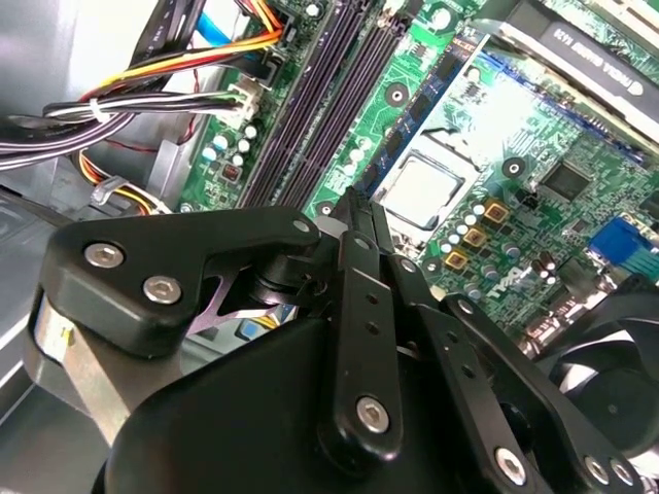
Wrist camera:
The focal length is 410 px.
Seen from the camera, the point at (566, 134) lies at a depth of 209 mm.
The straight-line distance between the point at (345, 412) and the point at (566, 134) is 208 mm.
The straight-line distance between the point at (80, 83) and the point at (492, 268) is 266 mm.
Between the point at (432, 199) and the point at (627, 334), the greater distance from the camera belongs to the point at (432, 199).
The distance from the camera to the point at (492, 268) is 250 mm.
